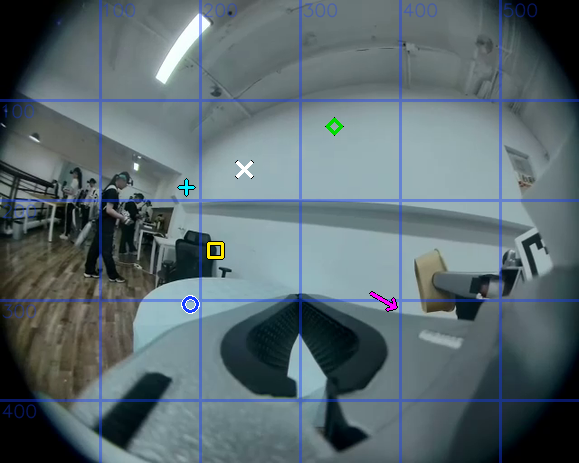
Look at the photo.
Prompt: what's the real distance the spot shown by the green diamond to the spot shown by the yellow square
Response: approximately 6.4 feet

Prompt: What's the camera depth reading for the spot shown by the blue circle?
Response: approximately 1.6 feet

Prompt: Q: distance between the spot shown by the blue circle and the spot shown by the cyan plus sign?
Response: approximately 9.2 feet

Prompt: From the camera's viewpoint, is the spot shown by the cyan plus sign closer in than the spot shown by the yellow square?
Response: no

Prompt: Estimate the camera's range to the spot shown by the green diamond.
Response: approximately 3.5 feet

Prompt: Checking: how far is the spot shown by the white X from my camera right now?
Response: approximately 4.9 feet

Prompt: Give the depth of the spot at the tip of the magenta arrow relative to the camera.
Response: approximately 2.4 feet

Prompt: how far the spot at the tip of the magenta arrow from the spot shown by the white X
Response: approximately 6.4 feet

